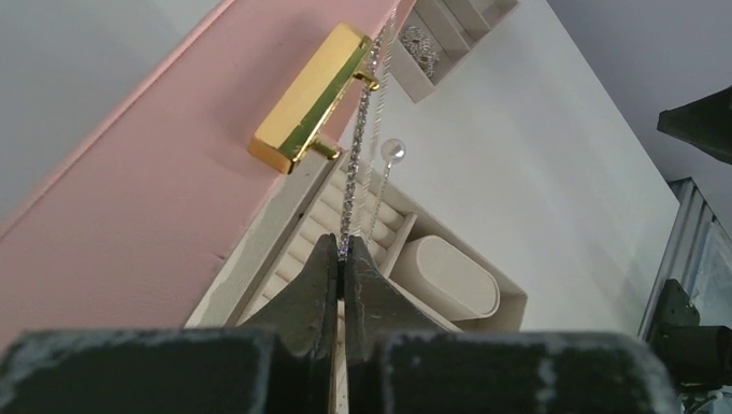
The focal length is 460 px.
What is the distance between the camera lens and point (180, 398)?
0.031 metres

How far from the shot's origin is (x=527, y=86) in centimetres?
55.4

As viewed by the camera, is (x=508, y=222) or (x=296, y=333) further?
(x=508, y=222)

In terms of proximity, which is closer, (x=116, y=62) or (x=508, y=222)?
(x=116, y=62)

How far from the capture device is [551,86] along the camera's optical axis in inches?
23.07

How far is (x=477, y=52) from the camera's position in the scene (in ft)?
1.697

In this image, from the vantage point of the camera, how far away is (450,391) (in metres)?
0.032

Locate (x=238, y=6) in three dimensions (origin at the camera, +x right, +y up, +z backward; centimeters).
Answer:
(-3.0, 4.7, -10.6)

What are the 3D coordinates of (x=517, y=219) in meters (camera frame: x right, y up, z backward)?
(0.156, -0.013, -0.484)

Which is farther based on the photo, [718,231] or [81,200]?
[718,231]

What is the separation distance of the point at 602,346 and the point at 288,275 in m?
0.231

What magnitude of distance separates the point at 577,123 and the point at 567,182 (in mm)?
98

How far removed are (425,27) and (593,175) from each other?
0.961ft

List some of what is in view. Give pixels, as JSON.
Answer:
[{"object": "chain necklace", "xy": [352, 189]}]

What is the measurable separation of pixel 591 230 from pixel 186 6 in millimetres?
492

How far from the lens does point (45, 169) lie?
25.9 cm

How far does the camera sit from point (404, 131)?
425 mm

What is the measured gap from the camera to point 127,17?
306mm
